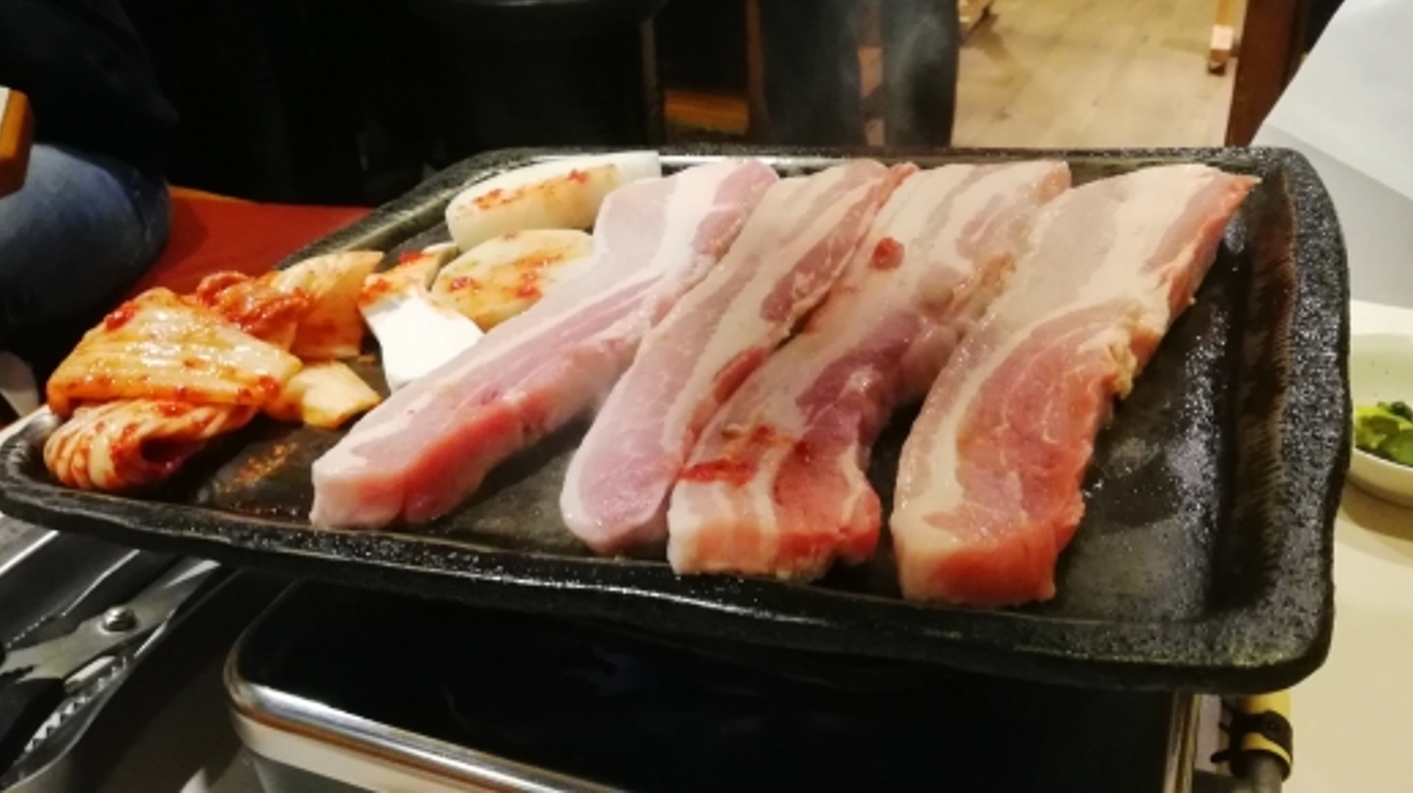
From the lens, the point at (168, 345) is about 58.6 centimetres away.
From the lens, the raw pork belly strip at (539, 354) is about 57.3 centimetres away.
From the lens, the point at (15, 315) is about 96.9 centimetres away.
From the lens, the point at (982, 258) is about 61.2 centimetres away.
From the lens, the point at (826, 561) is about 47.9 centimetres away.
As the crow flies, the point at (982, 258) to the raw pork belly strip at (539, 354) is 16.8 centimetres.
